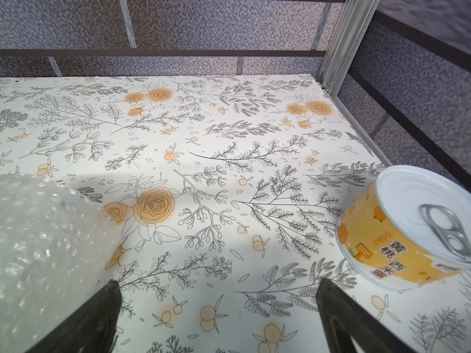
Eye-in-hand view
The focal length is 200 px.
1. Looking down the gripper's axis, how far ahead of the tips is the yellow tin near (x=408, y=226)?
around 4.4 centimetres
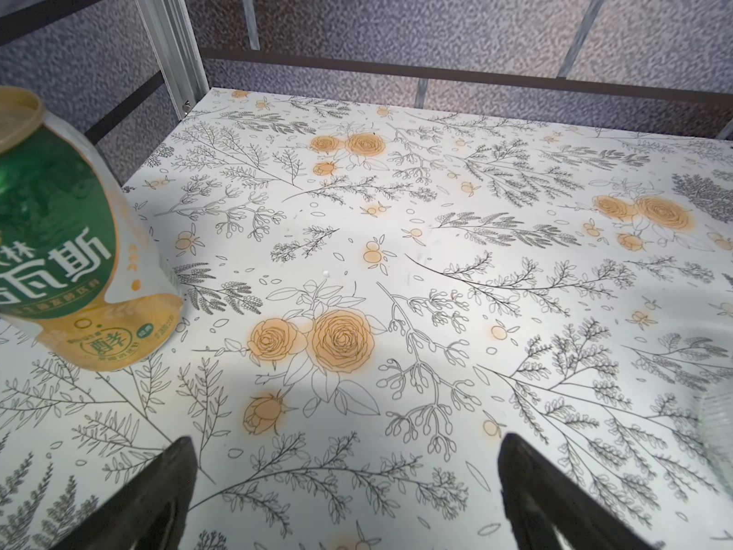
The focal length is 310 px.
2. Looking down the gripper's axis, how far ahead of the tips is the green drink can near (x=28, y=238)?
around 3.3 centimetres
